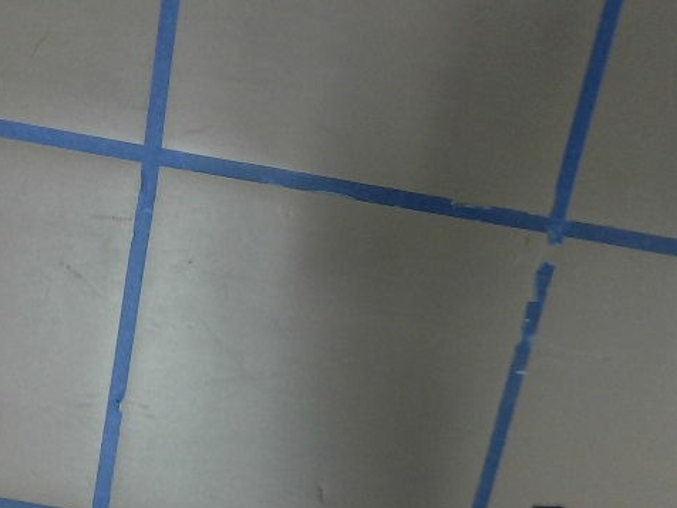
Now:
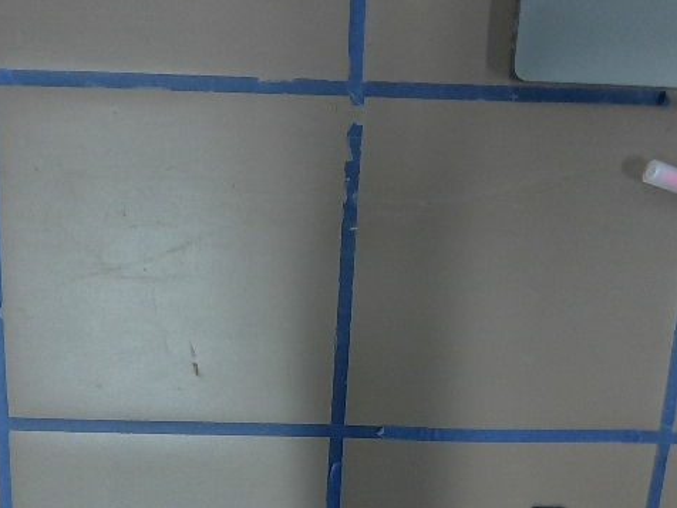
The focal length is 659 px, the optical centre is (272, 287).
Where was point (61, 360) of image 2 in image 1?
[177, 465]
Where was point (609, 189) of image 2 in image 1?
out of view
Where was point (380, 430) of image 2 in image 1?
out of view
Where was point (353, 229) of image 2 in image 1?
[521, 373]
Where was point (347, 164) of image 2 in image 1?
[530, 304]
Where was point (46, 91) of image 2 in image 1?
[216, 181]
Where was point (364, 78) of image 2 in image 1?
[567, 217]
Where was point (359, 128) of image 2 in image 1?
[549, 268]
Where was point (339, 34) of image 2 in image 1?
[548, 168]
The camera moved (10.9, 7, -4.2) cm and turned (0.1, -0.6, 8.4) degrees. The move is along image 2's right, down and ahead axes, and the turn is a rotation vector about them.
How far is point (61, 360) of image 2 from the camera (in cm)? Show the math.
In image 1: (177, 465)
Lens distortion: small
With the camera's turn undone = (177, 465) rotated by (-0.1, 0.6, -8.4) degrees = (211, 477)
Disparity in x = 211 − 61 = 150 px
Pixels from centre = 211 − 272 = -61 px
Depth = (focal length × move right − pixels from centre × move ahead) / disparity = (659 × 10.9 − (-61) × (-4.2)) / 150 = (7183.1 − 256.2) / 150 = 6926.9 / 150 = 46.2 cm
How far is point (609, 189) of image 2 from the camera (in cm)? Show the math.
In image 1: out of view, so can't triangulate
Depth ≈ 44.6 cm
